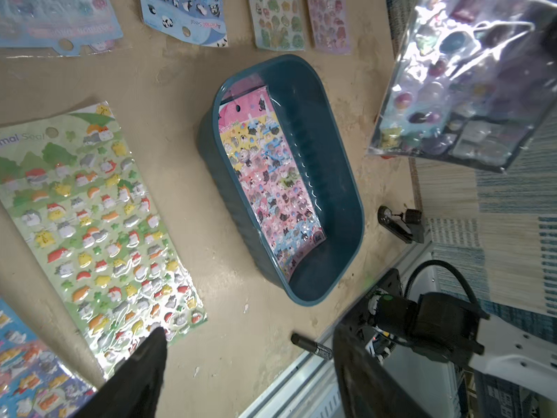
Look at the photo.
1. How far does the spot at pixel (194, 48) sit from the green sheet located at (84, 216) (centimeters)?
19.7cm.
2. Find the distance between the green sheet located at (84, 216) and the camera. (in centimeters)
18.1cm.
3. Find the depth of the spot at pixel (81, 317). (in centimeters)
18.0cm.
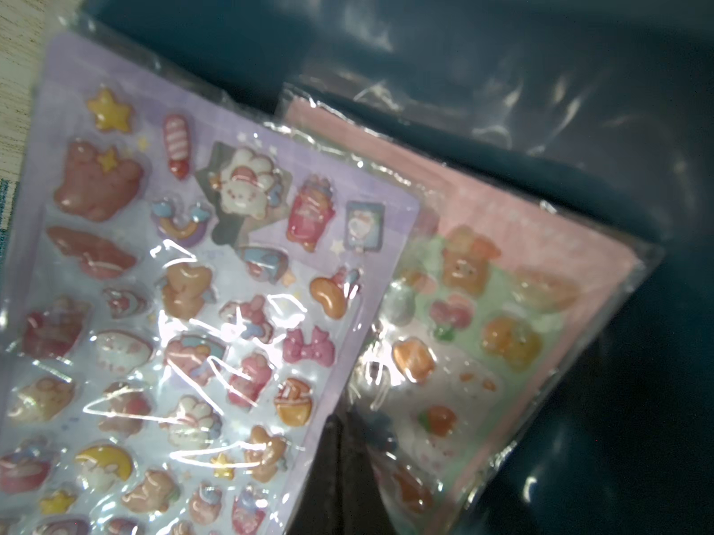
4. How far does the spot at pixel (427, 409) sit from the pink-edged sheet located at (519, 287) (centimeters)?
4.2cm.
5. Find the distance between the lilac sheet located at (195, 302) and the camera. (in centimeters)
9.0cm.
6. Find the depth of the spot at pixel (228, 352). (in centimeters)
9.3cm.
